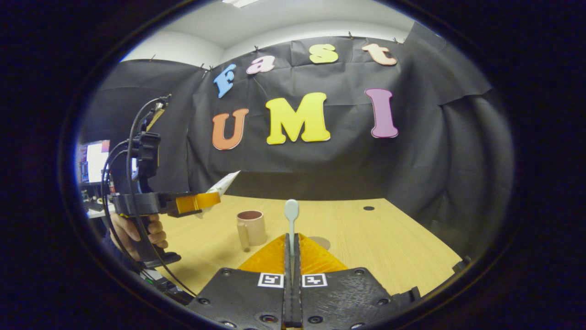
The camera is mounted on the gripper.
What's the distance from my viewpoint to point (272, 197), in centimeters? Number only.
81.7

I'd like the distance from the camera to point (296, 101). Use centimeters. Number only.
76.4

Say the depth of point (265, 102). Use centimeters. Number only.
81.0

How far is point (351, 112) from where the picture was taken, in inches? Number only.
26.3

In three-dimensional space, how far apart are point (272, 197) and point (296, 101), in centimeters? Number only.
63.8

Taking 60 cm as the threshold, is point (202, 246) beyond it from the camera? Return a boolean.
false

